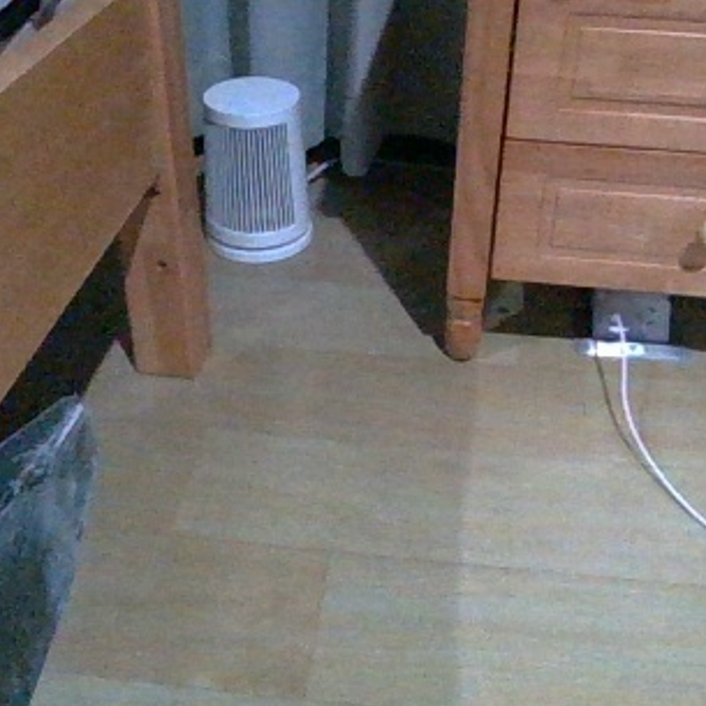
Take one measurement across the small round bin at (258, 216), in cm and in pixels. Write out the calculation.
True span ~ 21.1 cm
Edges: (253, 77), (260, 262)
Span in pixels = sqrt((260 - 253)**2 + (262 - 77)**2) = 185 px
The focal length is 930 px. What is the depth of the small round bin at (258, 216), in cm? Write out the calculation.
Depth = focal length * true span / span in pixels = 930 * 21.1 / 185 = 106.1 cm
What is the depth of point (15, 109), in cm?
49.3
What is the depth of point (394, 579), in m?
0.730
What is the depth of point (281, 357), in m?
0.967
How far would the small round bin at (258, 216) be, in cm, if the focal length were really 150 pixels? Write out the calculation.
Depth = focal length * true span / span in pixels = 150 * 21.1 / 185 = 17.1 cm
